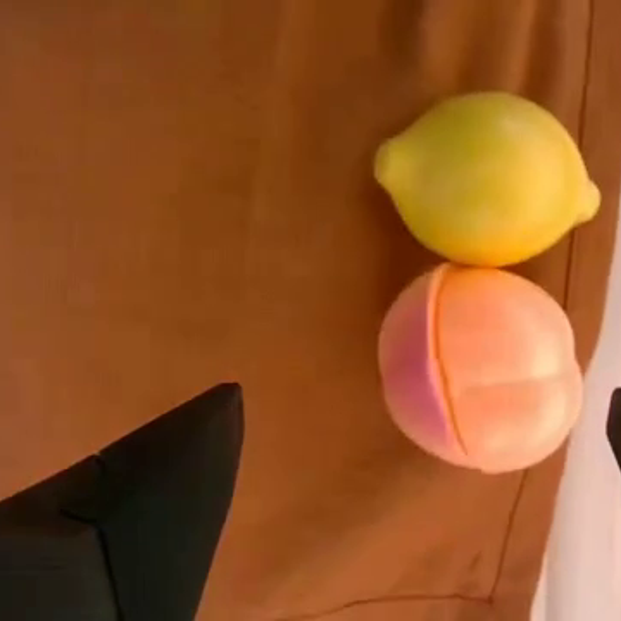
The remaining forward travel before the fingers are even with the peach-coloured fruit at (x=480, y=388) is 2.4 centimeters.
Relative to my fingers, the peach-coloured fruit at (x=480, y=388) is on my right.
